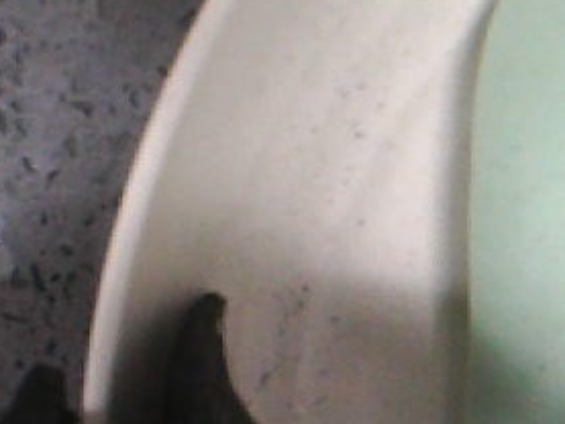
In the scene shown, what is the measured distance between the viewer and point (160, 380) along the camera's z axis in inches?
4.69

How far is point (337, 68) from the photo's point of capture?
5.16 inches

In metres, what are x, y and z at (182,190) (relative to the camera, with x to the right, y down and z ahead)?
(-0.012, -0.003, 0.116)

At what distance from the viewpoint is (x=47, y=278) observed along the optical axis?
13.3 cm

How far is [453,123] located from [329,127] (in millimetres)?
18

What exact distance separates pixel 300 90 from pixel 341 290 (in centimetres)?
3.1

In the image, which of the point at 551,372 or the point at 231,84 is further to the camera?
the point at 551,372

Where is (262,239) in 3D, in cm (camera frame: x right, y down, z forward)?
(-0.3, 0.4, 13.5)

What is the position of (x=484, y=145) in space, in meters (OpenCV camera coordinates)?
(0.027, -0.009, 0.143)

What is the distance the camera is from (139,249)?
10.9 cm

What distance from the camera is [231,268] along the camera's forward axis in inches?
5.25

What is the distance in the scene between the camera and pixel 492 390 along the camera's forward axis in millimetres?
148

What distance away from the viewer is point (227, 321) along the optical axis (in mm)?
136

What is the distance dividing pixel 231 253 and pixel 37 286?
27 mm

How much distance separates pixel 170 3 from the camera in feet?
0.430

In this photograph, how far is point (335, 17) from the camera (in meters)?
0.126

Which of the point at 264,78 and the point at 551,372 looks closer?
the point at 264,78

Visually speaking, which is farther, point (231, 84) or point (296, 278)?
point (296, 278)

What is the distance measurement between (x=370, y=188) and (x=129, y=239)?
0.146ft

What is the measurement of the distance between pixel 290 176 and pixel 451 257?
2.7cm

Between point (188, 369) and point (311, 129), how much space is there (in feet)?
0.124
